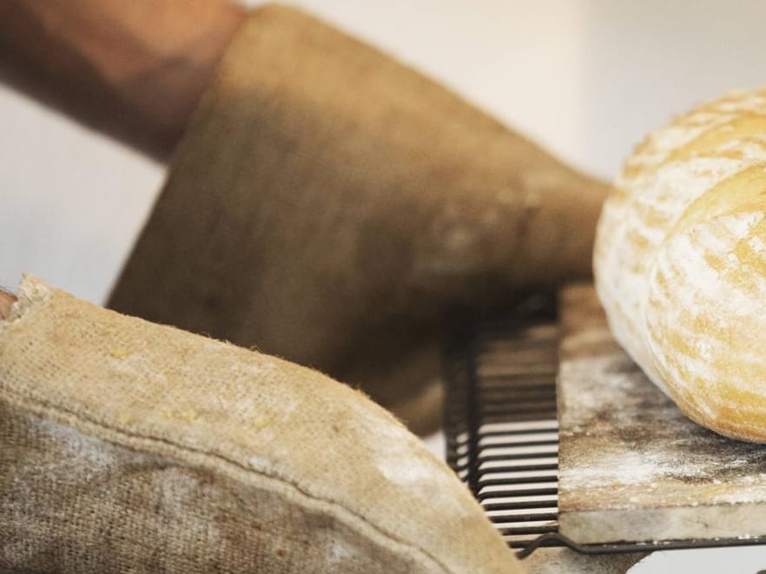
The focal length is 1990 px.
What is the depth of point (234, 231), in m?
1.157
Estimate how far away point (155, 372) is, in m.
0.786
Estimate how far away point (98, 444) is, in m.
0.767
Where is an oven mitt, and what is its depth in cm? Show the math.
Location: (349, 212)
Edge pixels: (160, 195), (590, 241)
Size in pixels = sqrt((590 - 160)^2 + (241 - 195)^2) = 432 px
Actual size: about 25.5 cm
Distance from the camera = focal length * actual size / size in pixels = 1990 * 25.5 / 432 = 117.5 cm
